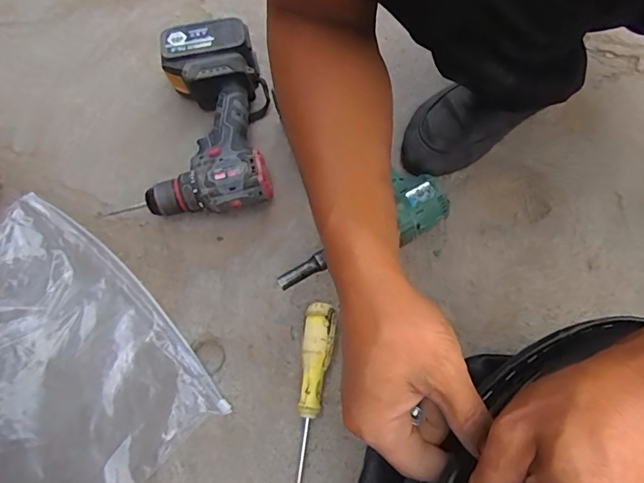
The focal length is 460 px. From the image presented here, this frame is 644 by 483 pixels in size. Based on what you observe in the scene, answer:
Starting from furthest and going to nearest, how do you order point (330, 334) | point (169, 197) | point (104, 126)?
point (104, 126) > point (169, 197) > point (330, 334)

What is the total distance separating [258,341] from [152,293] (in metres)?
0.137

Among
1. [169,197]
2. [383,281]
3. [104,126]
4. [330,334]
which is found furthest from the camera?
[104,126]

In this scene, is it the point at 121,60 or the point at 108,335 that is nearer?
the point at 108,335

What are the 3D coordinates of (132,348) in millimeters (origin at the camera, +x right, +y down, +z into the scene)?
(-198, 113, 505)

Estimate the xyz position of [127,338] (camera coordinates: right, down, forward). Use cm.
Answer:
(-20.4, 10.4, 50.8)

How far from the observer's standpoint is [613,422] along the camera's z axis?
0.632 ft

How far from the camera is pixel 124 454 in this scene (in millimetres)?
457

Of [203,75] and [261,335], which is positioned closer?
[261,335]

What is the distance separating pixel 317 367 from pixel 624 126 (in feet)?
1.638

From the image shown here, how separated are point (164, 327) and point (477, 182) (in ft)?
1.294

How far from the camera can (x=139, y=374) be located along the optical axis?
49.7 centimetres

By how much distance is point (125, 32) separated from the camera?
69.3cm

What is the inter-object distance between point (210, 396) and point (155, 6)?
577 millimetres

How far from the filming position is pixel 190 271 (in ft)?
1.784

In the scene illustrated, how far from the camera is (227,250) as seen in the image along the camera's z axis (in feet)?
1.811

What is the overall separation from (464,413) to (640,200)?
43.6cm

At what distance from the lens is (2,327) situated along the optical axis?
1.674 ft

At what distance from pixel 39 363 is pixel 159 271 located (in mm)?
147

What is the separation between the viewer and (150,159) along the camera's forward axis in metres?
0.615

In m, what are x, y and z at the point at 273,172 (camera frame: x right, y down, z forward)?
(-0.058, -0.085, 0.578)

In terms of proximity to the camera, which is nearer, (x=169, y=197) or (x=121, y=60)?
(x=169, y=197)

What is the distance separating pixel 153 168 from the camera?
60.4 centimetres
